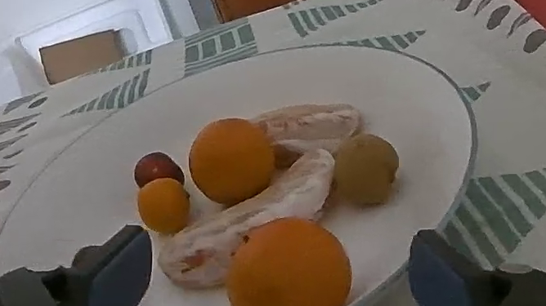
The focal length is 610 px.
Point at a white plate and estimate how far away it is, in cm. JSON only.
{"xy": [431, 109], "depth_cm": 24.6}
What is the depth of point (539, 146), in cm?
24.3
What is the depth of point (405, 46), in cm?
37.0
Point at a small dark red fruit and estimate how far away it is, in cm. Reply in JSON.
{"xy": [158, 168], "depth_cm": 28.7}
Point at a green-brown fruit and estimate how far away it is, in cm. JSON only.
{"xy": [365, 168], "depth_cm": 23.9}
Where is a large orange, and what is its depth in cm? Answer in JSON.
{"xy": [289, 277], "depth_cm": 18.3}
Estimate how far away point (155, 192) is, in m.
0.269
